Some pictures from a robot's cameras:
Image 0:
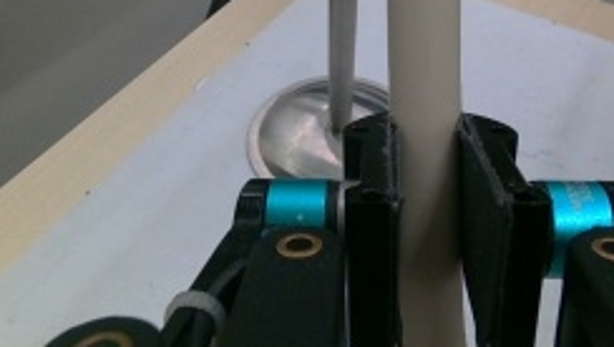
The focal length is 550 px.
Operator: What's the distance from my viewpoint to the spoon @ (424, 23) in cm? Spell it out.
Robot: nine centimetres
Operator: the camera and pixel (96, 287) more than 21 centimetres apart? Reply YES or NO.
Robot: YES
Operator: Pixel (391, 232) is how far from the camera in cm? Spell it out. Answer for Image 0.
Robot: eight centimetres
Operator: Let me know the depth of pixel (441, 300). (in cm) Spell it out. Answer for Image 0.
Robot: ten centimetres
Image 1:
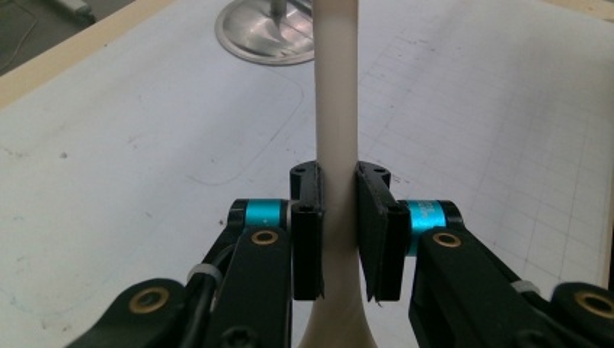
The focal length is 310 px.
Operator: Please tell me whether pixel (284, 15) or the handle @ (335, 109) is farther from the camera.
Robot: pixel (284, 15)
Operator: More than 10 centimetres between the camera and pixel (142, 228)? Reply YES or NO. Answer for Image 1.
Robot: YES
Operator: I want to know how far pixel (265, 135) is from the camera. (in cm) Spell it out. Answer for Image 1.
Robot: twenty-eight centimetres
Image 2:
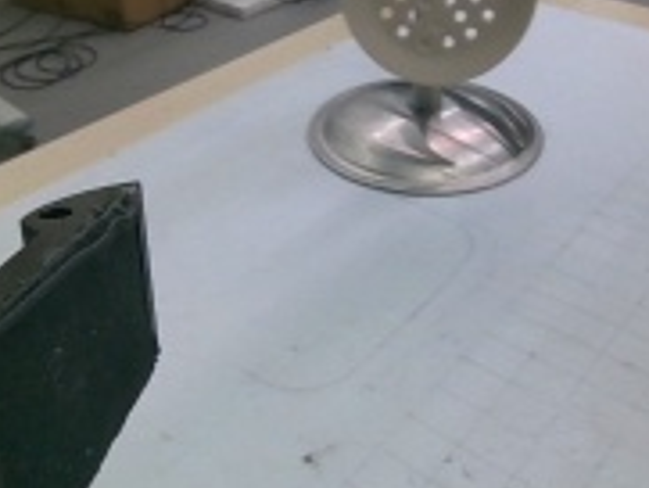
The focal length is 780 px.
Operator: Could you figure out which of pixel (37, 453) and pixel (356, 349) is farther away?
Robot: pixel (356, 349)
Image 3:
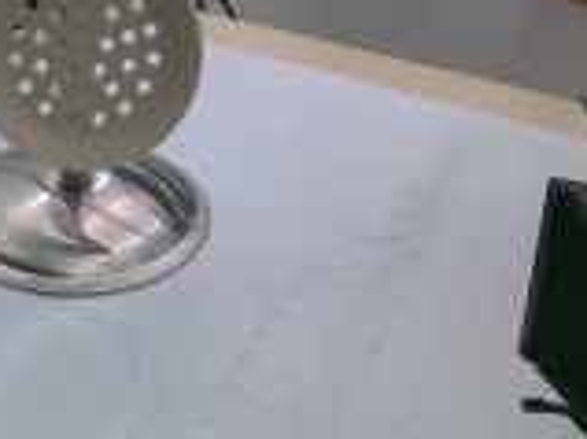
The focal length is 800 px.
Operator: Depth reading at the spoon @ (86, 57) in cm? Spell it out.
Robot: thirty-four centimetres
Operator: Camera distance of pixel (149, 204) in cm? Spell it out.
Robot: forty-four centimetres
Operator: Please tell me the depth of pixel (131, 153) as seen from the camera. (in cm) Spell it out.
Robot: thirty-six centimetres
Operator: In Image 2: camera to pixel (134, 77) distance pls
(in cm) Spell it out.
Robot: one hundred ninety-eight centimetres
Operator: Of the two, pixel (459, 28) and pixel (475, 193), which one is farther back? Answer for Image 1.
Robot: pixel (459, 28)
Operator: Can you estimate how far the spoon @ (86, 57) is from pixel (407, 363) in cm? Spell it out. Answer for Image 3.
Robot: twenty centimetres
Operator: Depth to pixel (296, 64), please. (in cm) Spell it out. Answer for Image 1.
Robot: thirty-four centimetres
